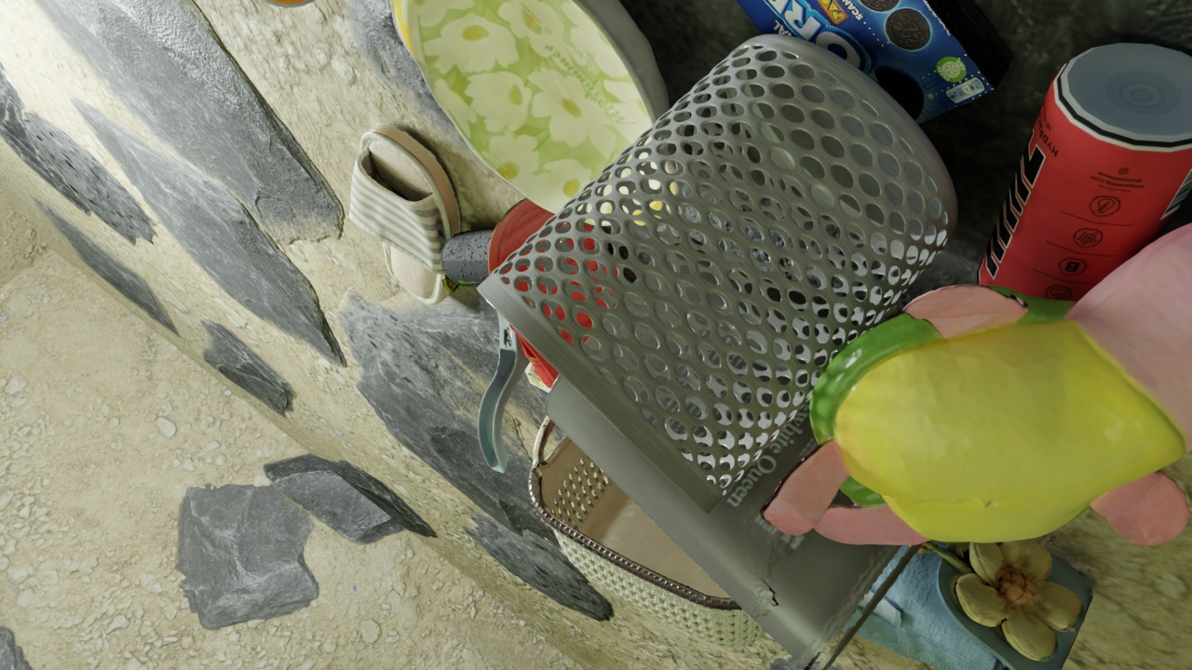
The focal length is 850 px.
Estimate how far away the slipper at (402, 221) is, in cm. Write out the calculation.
Opposite edges: (355, 162), (451, 291)
Actual size across the view ≈ 16.2 cm
Size in pixels = sqrt((451 - 355)^2 + (291 - 162)^2) = 161 px
Depth = focal length * actual size / size in pixels = 850 * 16.2 / 161 = 85.5 cm
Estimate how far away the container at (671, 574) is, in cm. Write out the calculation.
Opposite edges: (535, 435), (749, 645)
Actual size across the view ≈ 26.0 cm
Size in pixels = sqrt((749 - 535)^2 + (645 - 435)^2) = 300 px
Depth = focal length * actual size / size in pixels = 850 * 26.0 / 300 = 73.7 cm
